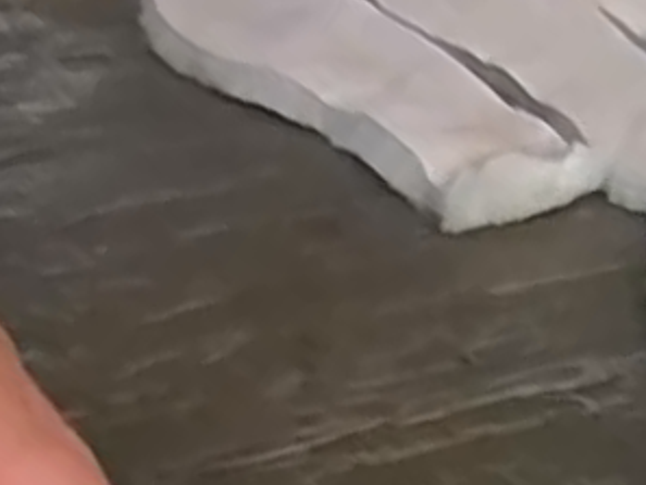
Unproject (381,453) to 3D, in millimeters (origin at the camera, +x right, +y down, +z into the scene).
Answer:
(18, 66, 413)

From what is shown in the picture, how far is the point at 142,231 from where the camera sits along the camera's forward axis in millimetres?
523

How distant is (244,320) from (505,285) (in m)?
0.096

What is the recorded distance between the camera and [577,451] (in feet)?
1.348

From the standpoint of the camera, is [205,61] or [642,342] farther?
[205,61]

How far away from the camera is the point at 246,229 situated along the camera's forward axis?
0.532 metres

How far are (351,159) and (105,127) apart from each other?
0.412ft

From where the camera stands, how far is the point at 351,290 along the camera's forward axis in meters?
0.494

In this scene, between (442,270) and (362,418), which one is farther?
(442,270)

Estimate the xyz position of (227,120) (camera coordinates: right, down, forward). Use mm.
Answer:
(-44, -56, 618)

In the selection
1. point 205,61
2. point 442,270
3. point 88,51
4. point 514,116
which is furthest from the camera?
point 88,51

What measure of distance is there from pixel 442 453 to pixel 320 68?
0.260 m

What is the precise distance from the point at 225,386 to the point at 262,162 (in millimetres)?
151

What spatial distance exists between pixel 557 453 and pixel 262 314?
0.123m

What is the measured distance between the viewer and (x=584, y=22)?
0.655 m

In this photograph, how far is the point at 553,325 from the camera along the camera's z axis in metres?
0.466

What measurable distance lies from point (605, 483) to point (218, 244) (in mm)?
192

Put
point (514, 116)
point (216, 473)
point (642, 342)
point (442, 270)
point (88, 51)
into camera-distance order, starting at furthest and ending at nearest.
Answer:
point (88, 51), point (514, 116), point (442, 270), point (642, 342), point (216, 473)

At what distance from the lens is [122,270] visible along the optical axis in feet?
1.658

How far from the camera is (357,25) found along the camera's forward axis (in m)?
0.655

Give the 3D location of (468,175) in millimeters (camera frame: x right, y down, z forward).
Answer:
(57, -26, 516)

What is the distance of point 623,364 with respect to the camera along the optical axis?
1.466 ft

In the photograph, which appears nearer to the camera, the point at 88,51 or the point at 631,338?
the point at 631,338
